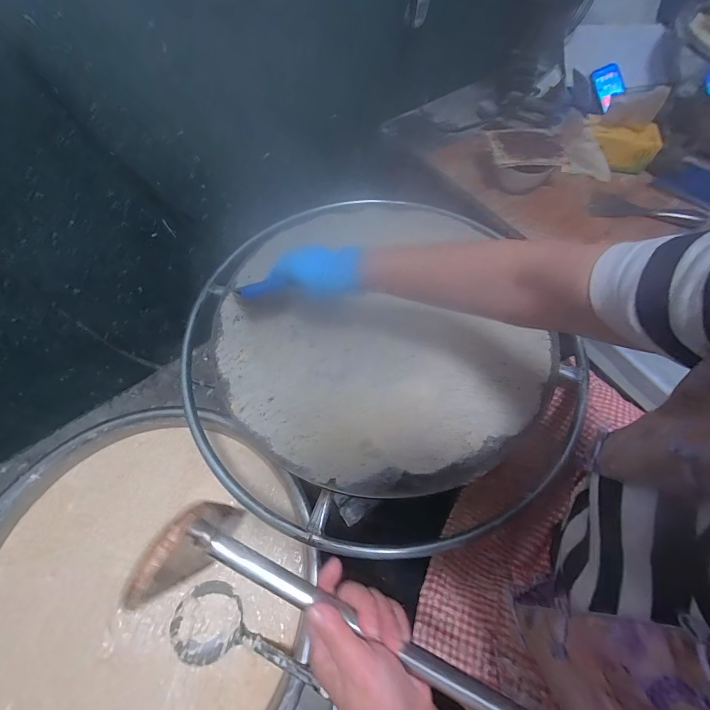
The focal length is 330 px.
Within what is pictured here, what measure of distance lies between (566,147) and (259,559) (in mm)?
917

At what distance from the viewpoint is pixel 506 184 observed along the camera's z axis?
721mm

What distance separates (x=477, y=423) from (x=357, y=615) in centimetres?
30.6

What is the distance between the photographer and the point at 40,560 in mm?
554

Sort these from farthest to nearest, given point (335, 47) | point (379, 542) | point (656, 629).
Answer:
point (335, 47) → point (379, 542) → point (656, 629)

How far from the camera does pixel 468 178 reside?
0.761 meters

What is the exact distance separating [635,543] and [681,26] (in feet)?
5.088

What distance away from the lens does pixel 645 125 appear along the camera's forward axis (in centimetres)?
70.5

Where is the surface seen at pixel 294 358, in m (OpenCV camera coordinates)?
(-0.093, 0.005, 0.503)

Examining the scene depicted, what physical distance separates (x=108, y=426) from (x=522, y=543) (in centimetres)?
74.4

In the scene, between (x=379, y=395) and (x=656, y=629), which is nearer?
(x=656, y=629)

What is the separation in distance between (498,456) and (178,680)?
0.591 m

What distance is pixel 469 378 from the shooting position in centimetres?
51.6

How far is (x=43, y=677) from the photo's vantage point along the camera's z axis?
496 millimetres

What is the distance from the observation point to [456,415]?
1.620 ft

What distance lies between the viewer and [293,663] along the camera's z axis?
1.585ft

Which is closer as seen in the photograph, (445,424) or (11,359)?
(445,424)

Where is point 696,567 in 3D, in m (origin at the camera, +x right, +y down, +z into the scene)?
(0.206, 0.128, 0.200)

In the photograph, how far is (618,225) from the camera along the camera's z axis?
0.693m

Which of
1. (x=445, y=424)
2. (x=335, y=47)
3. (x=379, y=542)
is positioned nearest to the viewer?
(x=379, y=542)

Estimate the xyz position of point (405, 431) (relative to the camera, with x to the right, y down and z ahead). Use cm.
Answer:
(7.4, 11.2, 48.8)

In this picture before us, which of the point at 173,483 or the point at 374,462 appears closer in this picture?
the point at 374,462

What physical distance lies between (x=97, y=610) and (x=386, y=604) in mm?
571
